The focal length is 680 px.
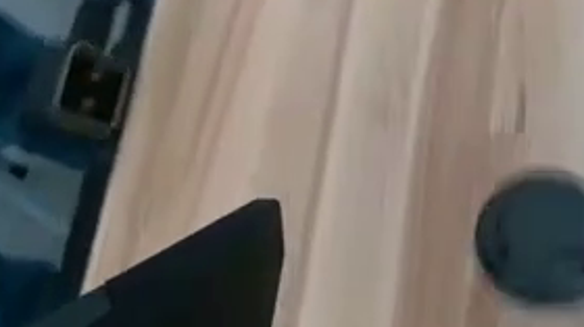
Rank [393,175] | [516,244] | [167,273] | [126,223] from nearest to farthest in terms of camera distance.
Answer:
[167,273], [516,244], [393,175], [126,223]

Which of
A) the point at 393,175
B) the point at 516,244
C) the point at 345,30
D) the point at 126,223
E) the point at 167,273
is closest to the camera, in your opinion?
the point at 167,273

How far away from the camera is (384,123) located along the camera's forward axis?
36.1 cm

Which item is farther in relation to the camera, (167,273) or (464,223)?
(464,223)

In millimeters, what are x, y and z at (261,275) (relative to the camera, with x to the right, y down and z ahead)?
(-4, 16, 100)

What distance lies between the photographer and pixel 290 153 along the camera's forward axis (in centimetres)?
38.4

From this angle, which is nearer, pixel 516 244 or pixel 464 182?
pixel 516 244

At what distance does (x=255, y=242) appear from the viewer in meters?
0.095

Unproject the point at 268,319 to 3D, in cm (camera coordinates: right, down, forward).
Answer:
(-0.3, 2.3, 10.4)

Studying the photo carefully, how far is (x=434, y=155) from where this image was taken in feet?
1.127

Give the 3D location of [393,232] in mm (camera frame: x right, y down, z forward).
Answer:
(52, 35, 345)

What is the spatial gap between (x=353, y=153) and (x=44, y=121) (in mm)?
169

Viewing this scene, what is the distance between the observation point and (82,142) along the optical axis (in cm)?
43.4

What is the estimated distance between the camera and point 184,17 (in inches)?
17.45

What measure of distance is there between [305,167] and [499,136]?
10.8cm

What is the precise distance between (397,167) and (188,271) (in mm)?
277

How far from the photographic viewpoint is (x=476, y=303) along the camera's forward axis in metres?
0.317

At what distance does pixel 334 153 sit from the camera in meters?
0.371

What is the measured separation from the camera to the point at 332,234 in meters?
0.361

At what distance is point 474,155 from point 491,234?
0.131m

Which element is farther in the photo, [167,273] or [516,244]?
[516,244]

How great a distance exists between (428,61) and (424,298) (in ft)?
0.410
